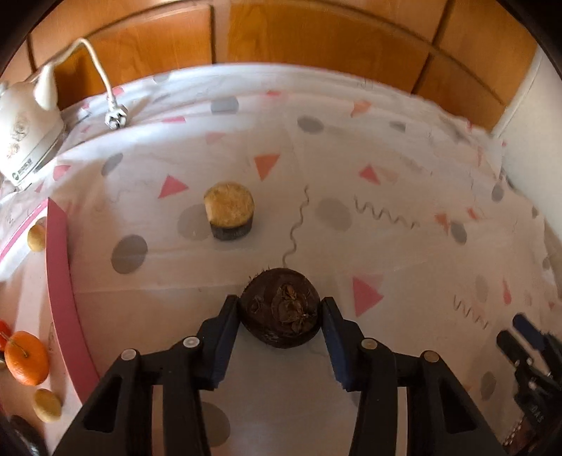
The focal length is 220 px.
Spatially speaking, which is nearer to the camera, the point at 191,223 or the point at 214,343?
the point at 214,343

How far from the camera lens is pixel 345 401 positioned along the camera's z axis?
0.09 m

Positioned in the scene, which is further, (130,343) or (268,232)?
(268,232)

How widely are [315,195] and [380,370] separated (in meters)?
0.14

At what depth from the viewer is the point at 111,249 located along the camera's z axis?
0.396ft

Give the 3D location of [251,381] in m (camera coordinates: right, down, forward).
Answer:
(-0.016, 0.082, 0.094)

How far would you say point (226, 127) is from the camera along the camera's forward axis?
0.20m

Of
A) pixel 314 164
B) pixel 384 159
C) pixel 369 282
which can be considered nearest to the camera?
pixel 369 282

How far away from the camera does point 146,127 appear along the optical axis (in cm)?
18.0

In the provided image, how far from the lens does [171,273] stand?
120 millimetres

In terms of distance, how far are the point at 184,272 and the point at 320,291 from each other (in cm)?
8.5

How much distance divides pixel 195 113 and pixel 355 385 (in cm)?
25.4

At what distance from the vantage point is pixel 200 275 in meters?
0.12

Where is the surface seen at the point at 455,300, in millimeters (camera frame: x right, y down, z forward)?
(153, 59, 134)

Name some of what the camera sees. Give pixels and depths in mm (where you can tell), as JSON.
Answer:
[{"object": "pink-rimmed tray", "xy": [61, 281]}, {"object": "dark brown round fruit", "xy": [278, 327], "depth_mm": 96}, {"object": "white kettle", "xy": [28, 130]}]

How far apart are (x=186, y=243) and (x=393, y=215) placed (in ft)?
0.55

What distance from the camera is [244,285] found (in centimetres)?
12.4

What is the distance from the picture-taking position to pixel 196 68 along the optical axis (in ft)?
0.82
